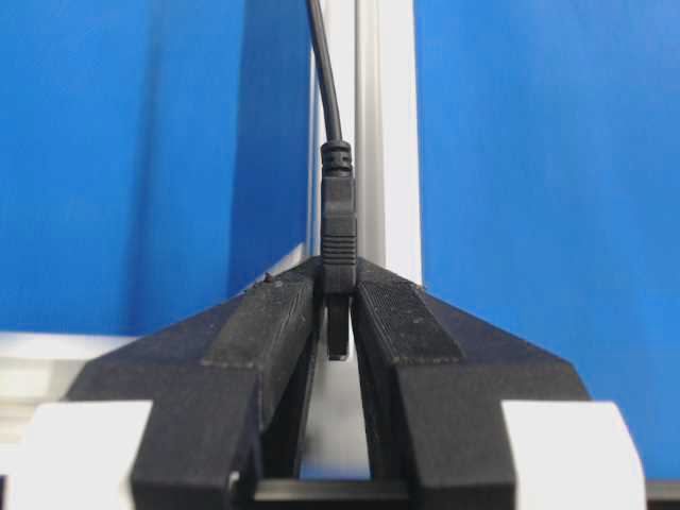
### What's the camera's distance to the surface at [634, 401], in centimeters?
Depth: 21.2 cm.

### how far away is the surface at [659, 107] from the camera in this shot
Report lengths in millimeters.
Roughly 253 mm.

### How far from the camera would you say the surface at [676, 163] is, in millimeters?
Estimated at 246 mm.

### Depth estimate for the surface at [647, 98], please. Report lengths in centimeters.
Its depth is about 25.4 cm.

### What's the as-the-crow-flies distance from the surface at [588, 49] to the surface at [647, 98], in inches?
Around 1.1 in, point to point.

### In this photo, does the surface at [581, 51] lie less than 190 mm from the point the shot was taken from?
nope

